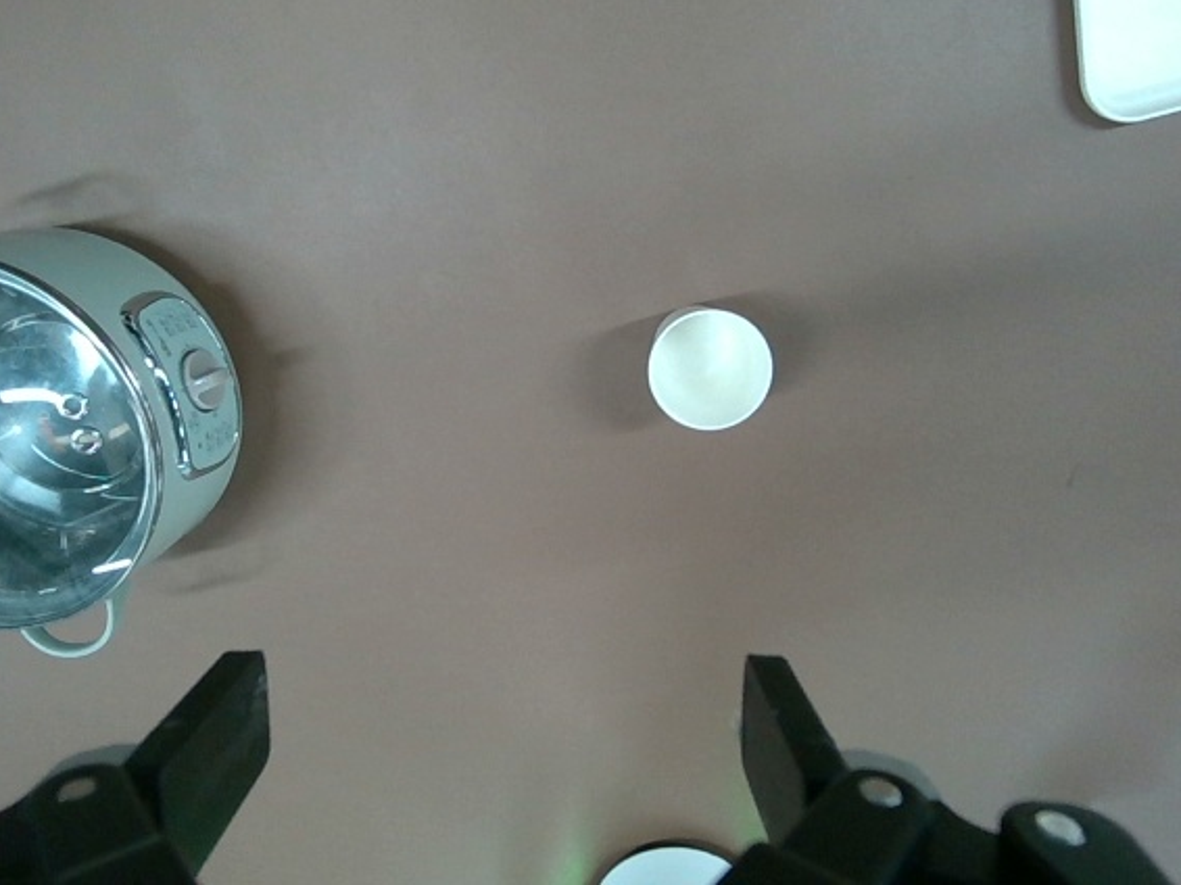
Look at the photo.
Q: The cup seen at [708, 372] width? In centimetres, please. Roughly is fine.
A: approximately 8 cm
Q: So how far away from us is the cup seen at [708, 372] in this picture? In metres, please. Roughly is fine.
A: approximately 0.50 m
